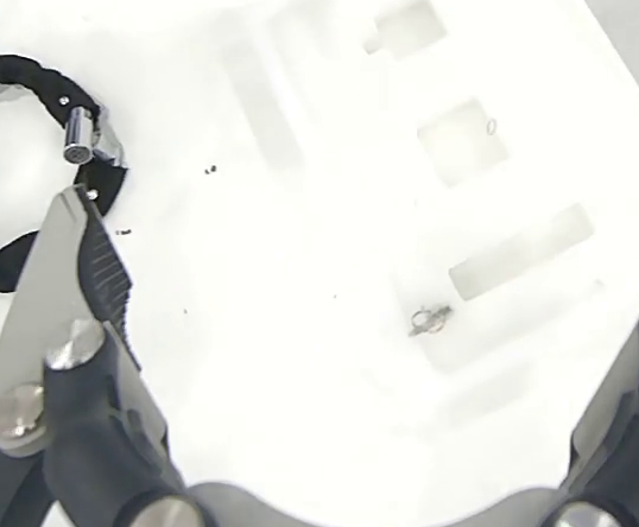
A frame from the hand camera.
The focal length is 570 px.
The image puts the small key at pixel (431, 321) at a depth of 36.7 cm.
From the viewpoint of this photo, point (4, 440) is 9.2 cm away.
The estimated depth of point (450, 376) from the camera is 36.2 cm.
Out of point (291, 255) and point (96, 357), closest to the camera is point (96, 357).
In the real scene, point (182, 252) and the small key at pixel (431, 321) are separated by 19.4 cm, point to point.
